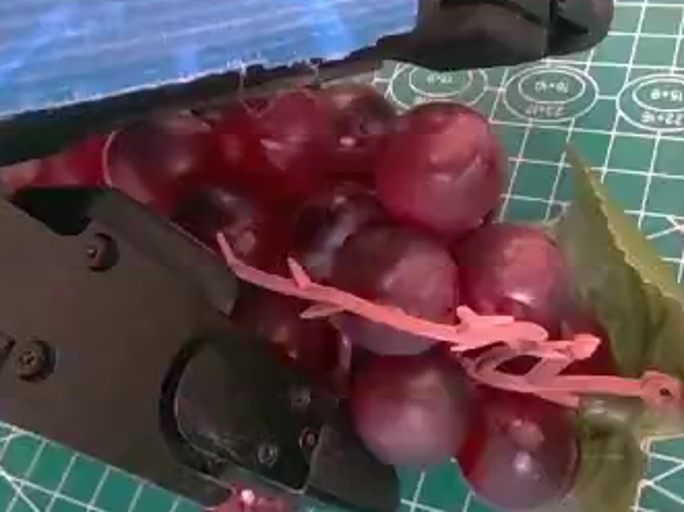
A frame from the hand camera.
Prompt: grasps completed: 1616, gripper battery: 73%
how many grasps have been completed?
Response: 1616 grasps have been completed.

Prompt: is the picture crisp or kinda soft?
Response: kinda soft and blurry

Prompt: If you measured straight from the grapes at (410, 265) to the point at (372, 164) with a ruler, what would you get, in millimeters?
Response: ~17 millimetres

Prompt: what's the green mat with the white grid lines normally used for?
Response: protecting a surface while cutting

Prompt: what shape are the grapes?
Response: they're round, like little balls.

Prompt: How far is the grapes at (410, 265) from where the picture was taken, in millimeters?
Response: ~111 millimetres

